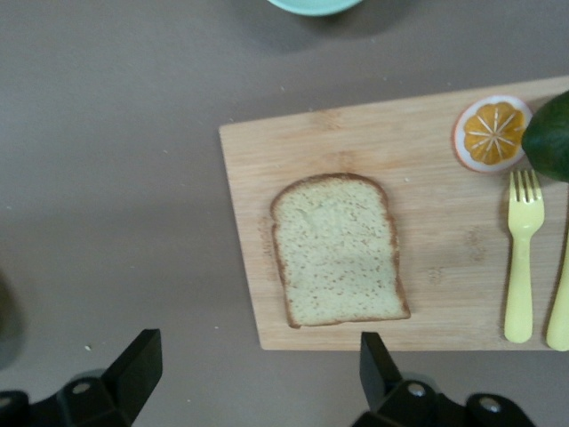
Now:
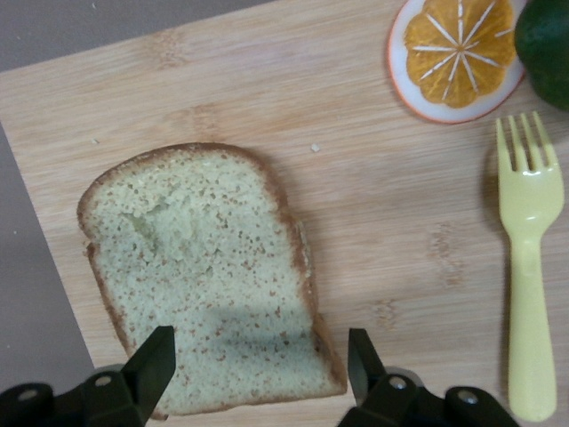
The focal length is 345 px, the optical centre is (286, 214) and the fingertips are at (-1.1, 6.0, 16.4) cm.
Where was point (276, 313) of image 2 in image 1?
[376, 269]
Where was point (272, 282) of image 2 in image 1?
[377, 252]
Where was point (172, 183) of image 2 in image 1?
[329, 195]
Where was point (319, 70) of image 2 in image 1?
[414, 138]
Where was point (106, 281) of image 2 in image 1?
[279, 245]
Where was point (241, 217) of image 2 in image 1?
[365, 216]
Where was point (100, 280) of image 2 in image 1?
[276, 245]
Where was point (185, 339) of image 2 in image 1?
[320, 281]
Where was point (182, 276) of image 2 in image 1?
[326, 245]
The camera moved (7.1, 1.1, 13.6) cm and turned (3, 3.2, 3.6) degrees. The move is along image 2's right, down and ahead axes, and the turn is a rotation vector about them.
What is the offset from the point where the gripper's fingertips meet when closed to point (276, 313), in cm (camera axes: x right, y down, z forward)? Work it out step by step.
Match in image 1: (376, 269)
Lens distortion: small
Without the rotation = (376, 269) rotated by (-3, -3.2, -3.6) degrees = (360, 282)
Parallax in x = 360 − 276 = 84 px
Pixels from centre = 360 − 286 = 74 px
Depth = (focal length × move right − pixels from centre × move ahead) / parallax = (345 × 7.1 − 74 × 13.6) / 84 = (2449.5 − 1006.4) / 84 = 1443.1 / 84 = 17.2 cm
Right of the camera = (x − centre x) × depth / focal length = (276 − 286) × 17.2 / 345 = -0.5 cm
Down from the camera = (y − centre y) × depth / focal length = (313 − 214) × 17.2 / 345 = 4.9 cm
Offset = (right, down, depth) − fingertips = (-0.5, 4.9, 17.2) − (-1.1, 6.0, 16.4) = (0.6, -1.1, 0.8) cm
Is that point where the fingertips would close? maybe
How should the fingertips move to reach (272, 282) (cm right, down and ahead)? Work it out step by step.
Match in image 1: (377, 252)
Lens distortion: small
Without the rotation = (377, 252) rotated by (-3, -3.2, -3.6) degrees = (360, 265)
Parallax in x = 360 − 272 = 88 px
Pixels from centre = 360 − 286 = 74 px
Depth = (focal length × move right − pixels from centre × move ahead) / parallax = (345 × 7.1 − 74 × 13.6) / 88 = (2449.5 − 1006.4) / 88 = 1443.1 / 88 = 16.4 cm
Right of the camera = (x − centre x) × depth / focal length = (272 − 286) × 16.4 / 345 = -0.7 cm
Down from the camera = (y − centre y) × depth / focal length = (282 − 214) × 16.4 / 345 = 3.2 cm
Offset = (right, down, depth) − fingertips = (-0.7, 3.2, 16.4) − (-1.1, 6.0, 16.4) = (0.4, -2.8, 0.0) cm
Is that point where the fingertips would close? no
